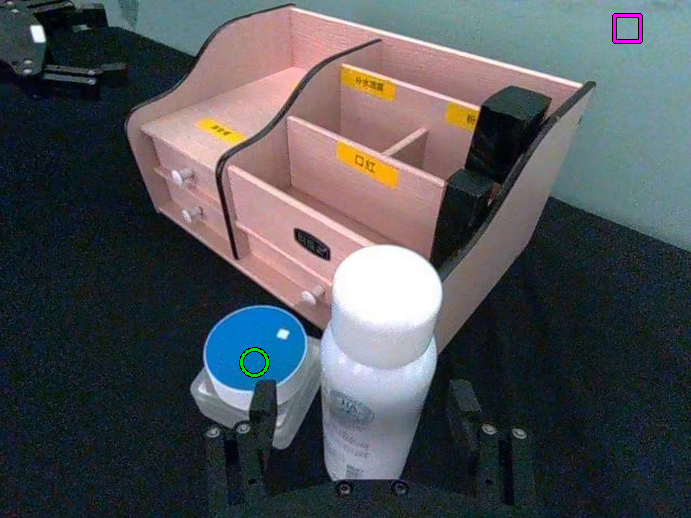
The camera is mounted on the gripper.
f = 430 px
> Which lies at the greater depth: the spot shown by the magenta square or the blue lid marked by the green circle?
the spot shown by the magenta square
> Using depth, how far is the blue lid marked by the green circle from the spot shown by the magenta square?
0.360 meters
